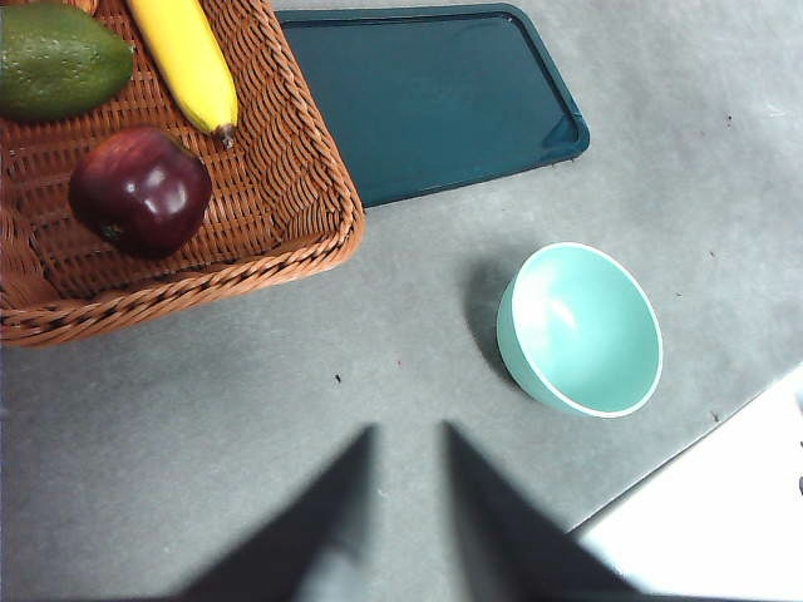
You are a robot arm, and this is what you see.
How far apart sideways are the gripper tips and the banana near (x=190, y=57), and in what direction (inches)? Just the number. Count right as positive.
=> -5.1
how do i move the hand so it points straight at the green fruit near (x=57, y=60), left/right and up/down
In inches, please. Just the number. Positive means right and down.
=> [-7.1, -3.3]
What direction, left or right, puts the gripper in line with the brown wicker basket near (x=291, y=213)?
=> left
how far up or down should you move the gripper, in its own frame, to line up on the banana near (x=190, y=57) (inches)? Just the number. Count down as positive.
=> -3.5
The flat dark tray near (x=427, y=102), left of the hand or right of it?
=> right
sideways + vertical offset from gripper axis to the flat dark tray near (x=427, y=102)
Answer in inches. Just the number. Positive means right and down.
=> [0.5, -2.4]
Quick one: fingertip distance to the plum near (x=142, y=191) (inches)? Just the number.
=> 8.5
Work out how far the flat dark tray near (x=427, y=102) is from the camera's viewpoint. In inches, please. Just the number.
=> 18.0
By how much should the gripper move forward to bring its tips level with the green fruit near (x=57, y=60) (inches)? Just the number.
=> 8.2
